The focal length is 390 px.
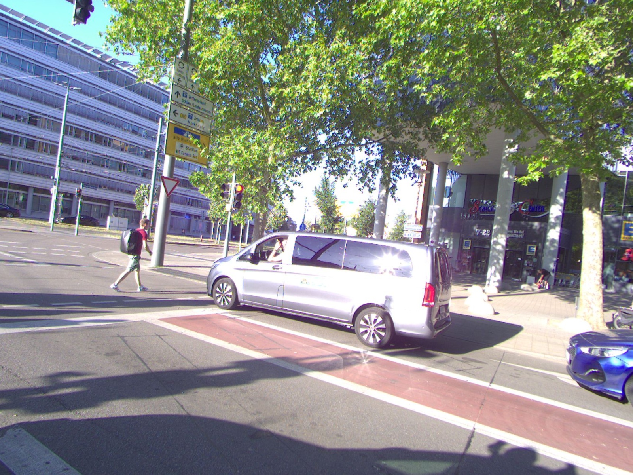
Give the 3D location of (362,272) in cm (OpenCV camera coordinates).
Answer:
(83, 62, 708)

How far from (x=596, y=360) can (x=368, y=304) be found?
3281 mm

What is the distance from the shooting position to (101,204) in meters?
62.3

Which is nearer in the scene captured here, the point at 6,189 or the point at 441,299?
the point at 441,299

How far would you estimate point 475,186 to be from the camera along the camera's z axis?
40.7 metres

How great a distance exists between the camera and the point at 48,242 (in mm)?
19872

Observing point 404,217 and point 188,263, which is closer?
point 188,263

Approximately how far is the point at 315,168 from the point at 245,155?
11.7 meters

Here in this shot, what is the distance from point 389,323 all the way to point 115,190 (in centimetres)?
6671

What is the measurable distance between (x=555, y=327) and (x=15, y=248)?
19011mm

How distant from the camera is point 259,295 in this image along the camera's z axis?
7968 millimetres

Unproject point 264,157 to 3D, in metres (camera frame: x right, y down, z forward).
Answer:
(-1.93, -2.84, 14.47)

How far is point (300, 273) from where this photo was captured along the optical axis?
7561mm

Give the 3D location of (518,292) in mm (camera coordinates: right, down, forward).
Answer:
(12073, 3190, 24066)

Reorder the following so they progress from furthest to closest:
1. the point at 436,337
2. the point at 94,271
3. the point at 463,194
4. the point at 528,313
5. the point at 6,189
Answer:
the point at 6,189 → the point at 463,194 → the point at 528,313 → the point at 94,271 → the point at 436,337

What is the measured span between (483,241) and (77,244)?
34263mm

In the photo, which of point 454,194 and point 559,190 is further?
point 454,194

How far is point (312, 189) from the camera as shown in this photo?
38560 mm

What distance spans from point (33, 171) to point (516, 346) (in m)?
63.3

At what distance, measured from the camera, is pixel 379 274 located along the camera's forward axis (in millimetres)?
6782

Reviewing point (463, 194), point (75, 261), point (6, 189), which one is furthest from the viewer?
point (6, 189)

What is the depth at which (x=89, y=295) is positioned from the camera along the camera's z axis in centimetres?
788

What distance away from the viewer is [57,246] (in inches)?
716
